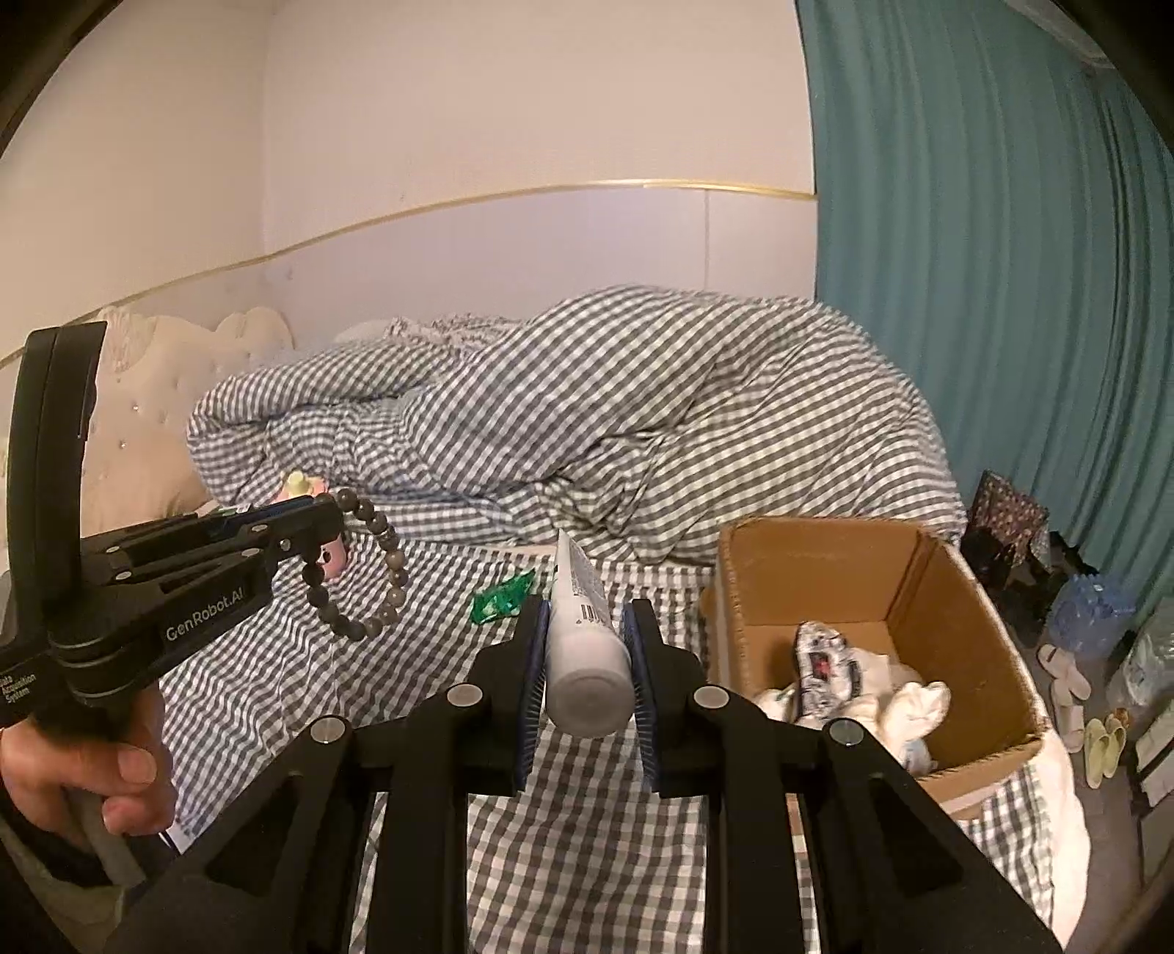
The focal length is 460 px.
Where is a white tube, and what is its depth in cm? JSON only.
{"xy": [584, 638], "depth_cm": 9.9}
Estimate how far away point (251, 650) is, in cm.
44.4
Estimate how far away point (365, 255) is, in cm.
130.1
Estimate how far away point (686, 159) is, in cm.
99.8
